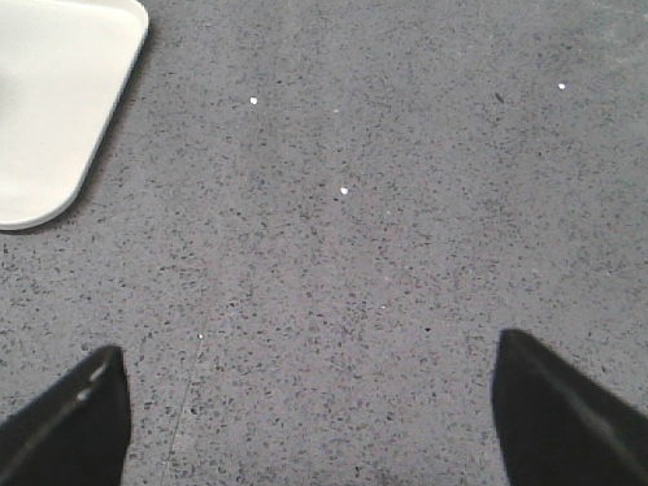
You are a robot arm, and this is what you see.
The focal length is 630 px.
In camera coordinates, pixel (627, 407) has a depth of 0.090m.
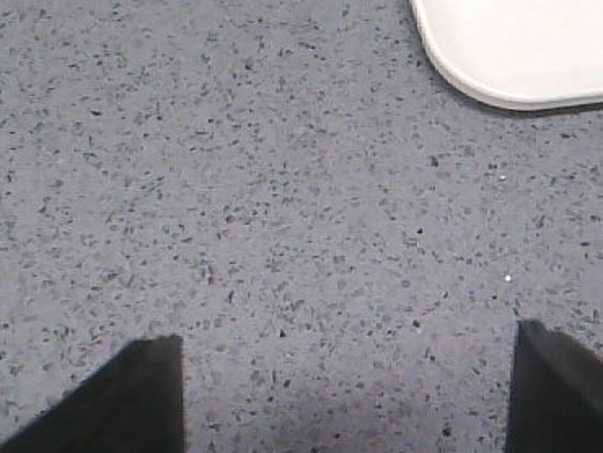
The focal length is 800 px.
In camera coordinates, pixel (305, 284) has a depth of 0.247m.
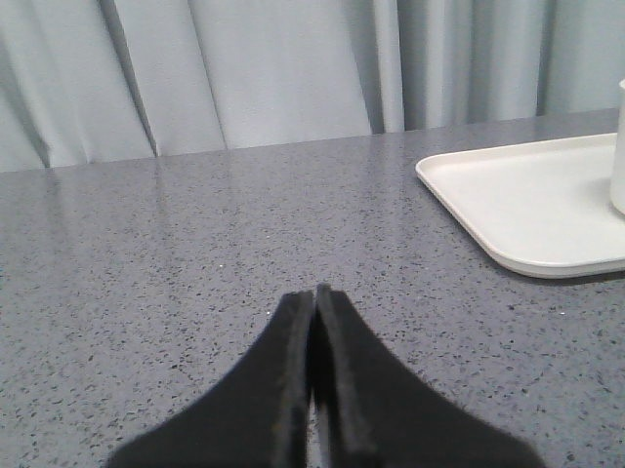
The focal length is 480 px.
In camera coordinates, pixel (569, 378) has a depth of 0.205m.
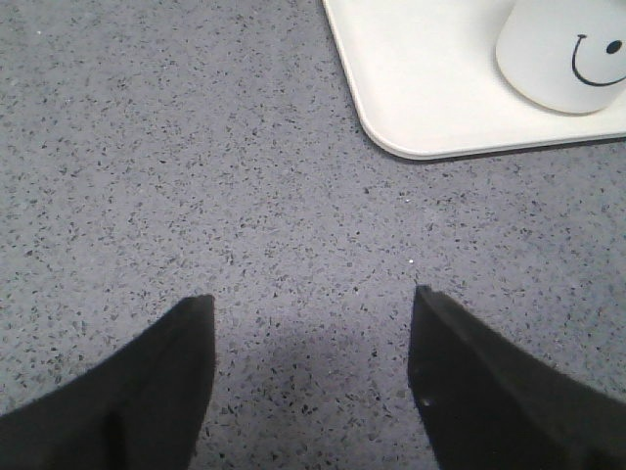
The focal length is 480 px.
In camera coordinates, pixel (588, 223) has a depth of 0.279m.
